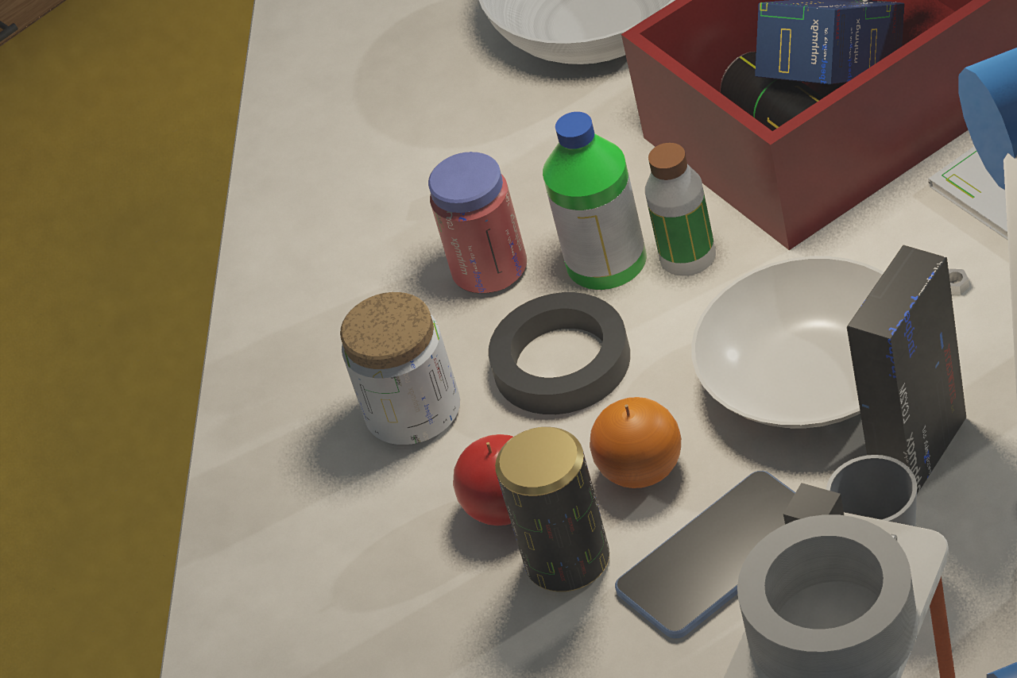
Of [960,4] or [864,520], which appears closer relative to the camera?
[864,520]

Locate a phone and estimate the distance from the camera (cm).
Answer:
(705, 556), 216.1 cm

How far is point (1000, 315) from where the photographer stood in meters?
2.282

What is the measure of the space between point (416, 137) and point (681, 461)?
0.477 meters

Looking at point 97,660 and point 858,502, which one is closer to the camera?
point 858,502

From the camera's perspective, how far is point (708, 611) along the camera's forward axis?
212.7 centimetres

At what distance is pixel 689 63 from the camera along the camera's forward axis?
2.474 meters

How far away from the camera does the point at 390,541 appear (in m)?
2.244

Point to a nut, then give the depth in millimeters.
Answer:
[959, 277], 2313 millimeters

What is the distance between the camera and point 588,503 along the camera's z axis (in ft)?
6.971

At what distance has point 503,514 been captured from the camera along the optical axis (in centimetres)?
219.7

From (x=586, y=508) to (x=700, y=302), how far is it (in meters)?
0.296

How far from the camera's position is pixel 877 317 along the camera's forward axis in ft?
6.766

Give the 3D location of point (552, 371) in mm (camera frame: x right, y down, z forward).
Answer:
(36, 27, 2335)

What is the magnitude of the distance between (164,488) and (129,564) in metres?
0.118

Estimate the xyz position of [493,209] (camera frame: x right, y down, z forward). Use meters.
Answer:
(-0.012, -0.105, 2.346)

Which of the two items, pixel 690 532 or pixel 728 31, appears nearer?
pixel 690 532

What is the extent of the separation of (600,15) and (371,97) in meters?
0.222

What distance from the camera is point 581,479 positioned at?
6.907 ft
